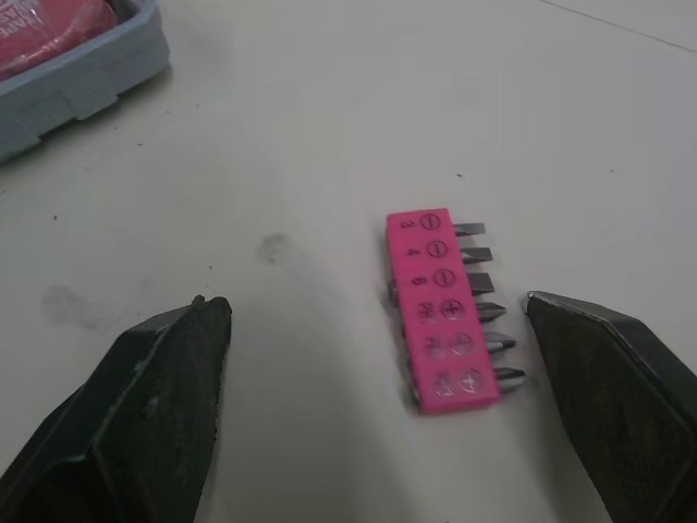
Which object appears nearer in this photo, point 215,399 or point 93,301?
point 215,399

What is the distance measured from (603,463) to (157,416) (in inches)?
2.79

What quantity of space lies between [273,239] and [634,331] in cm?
8.1

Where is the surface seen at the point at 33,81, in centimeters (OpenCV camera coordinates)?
(-8.6, -4.9, 11.4)

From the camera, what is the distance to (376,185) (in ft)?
0.380

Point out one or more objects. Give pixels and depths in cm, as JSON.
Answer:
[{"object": "loose pink bit holder", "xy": [443, 312], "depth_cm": 9.2}]

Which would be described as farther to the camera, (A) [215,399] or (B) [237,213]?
(B) [237,213]

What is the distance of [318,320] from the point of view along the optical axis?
100mm

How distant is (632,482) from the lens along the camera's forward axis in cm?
6.3

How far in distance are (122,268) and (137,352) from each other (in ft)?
0.184

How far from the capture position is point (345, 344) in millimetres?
97

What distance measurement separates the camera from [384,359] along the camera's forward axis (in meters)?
0.095

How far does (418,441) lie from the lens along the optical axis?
0.087 meters

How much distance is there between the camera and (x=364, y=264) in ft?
0.348

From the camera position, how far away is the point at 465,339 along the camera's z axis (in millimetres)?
89

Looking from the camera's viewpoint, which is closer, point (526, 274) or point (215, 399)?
point (215, 399)

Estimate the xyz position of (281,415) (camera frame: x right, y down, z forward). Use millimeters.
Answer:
(-15, 33, 91)
